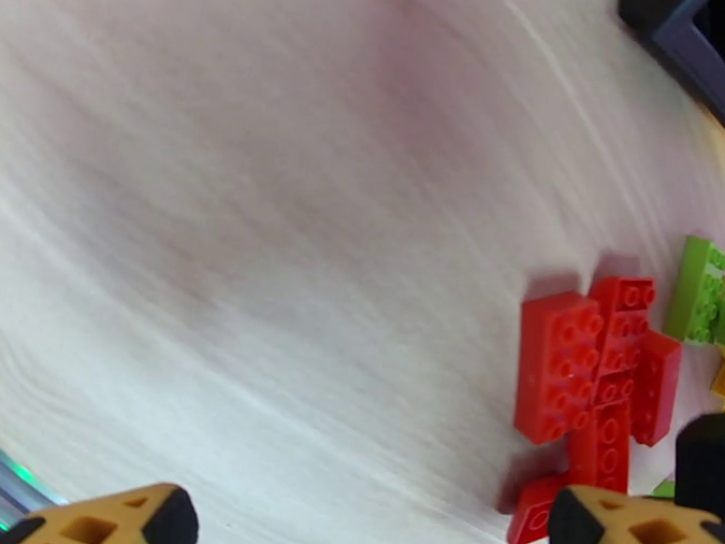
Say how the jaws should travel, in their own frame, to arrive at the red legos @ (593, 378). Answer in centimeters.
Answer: 10.3 centimeters to the right, 3.8 centimeters down, 9.1 centimeters forward
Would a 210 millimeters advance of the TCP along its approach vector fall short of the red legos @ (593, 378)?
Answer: No
